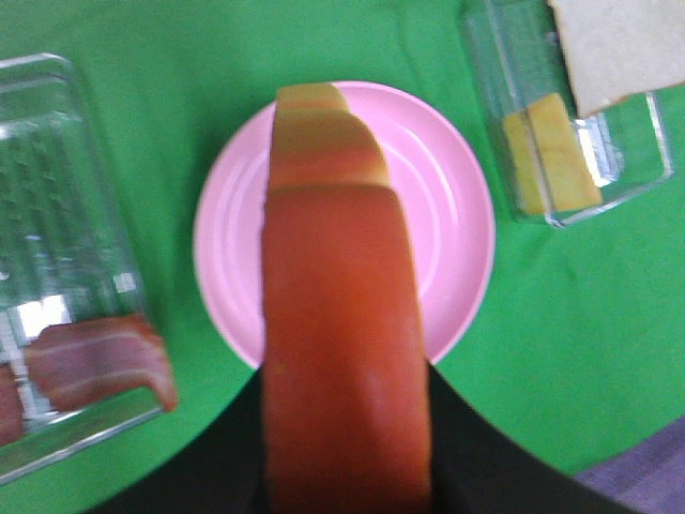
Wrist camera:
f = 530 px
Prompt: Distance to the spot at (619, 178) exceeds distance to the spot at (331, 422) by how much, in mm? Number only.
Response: 397

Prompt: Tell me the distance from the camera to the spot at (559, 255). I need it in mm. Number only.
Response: 440

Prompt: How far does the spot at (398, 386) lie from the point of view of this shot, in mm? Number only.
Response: 62

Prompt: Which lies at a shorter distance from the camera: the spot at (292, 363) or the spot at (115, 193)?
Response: spot at (292, 363)

